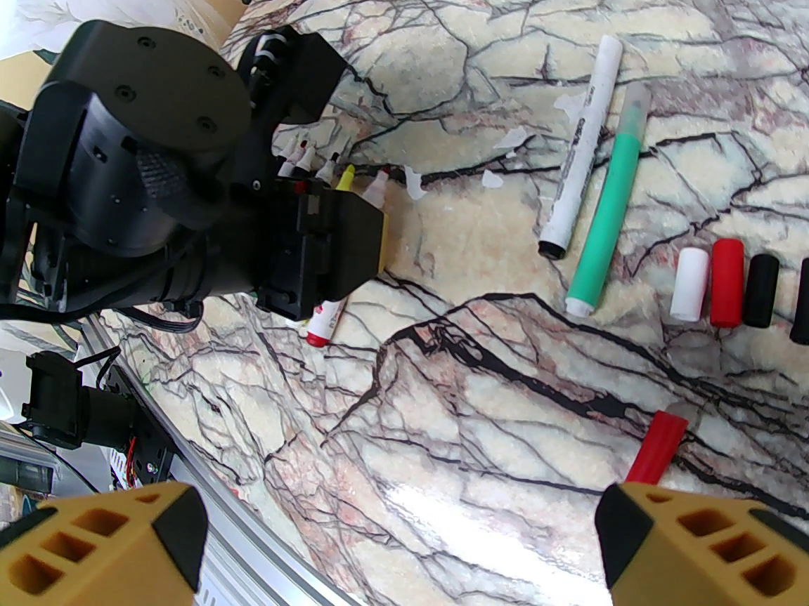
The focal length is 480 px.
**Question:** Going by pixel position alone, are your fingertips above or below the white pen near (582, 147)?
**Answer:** Below

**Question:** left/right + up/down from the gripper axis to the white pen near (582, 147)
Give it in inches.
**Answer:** Right: 3.6 inches / up: 1.0 inches

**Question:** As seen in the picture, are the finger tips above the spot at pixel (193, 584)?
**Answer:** Yes

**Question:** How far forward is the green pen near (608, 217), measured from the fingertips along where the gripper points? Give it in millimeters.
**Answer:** 141 millimeters

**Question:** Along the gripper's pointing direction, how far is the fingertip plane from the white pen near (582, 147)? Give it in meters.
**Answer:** 0.175 meters

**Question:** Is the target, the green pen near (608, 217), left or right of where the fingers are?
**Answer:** Right

